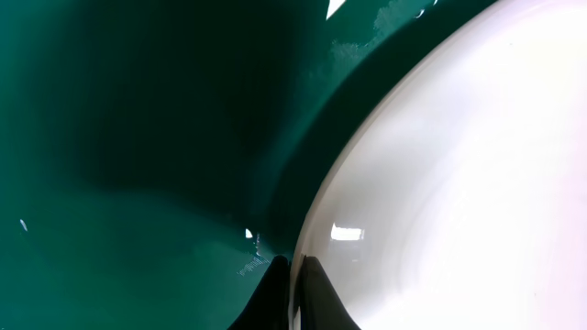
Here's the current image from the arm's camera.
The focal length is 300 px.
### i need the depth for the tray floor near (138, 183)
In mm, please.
89 mm.

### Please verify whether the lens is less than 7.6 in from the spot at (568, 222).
Yes.

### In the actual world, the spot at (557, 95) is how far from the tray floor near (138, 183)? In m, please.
0.132 m.

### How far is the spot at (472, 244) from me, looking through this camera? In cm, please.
11.4 cm.

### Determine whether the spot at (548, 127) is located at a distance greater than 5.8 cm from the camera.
Yes.

